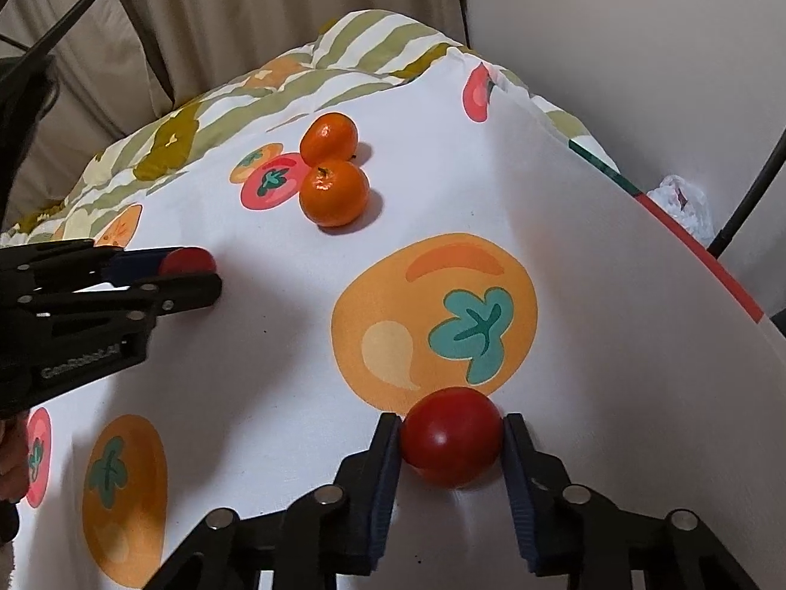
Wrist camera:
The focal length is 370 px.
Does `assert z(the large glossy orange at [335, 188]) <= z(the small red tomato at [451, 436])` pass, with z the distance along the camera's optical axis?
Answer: No
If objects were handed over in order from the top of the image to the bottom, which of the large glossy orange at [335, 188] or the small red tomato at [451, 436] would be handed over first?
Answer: The large glossy orange
